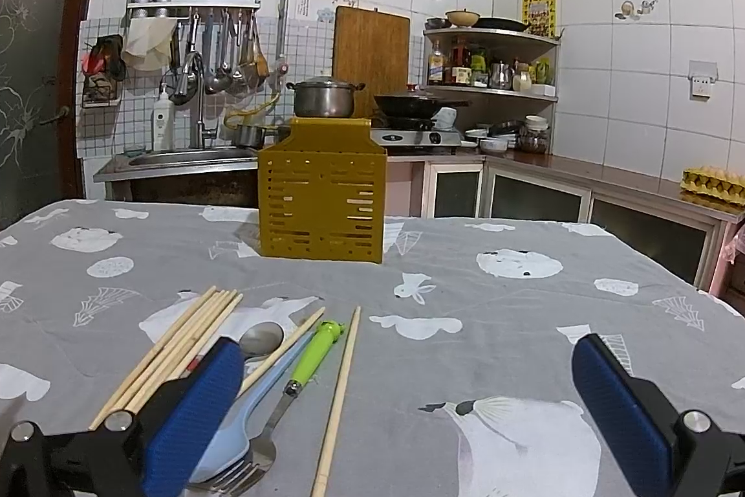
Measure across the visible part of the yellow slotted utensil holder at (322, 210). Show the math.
Actual size ≈ 15.1 cm
Edge pixels: (258, 185), (384, 191)
Size in pixels = √((384 − 258)² + (191 − 185)²) = 126 px
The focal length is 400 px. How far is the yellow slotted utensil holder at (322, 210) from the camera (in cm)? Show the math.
Depth = focal length × actual size ÷ size in pixels = 400 × 15.1 ÷ 126 = 47.9 cm
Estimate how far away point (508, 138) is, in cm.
210.8
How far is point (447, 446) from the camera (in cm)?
20.4
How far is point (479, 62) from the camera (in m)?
2.050
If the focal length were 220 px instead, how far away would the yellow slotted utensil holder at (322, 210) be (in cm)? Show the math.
Depth = focal length × actual size ÷ size in pixels = 220 × 15.1 ÷ 126 = 26.4 cm
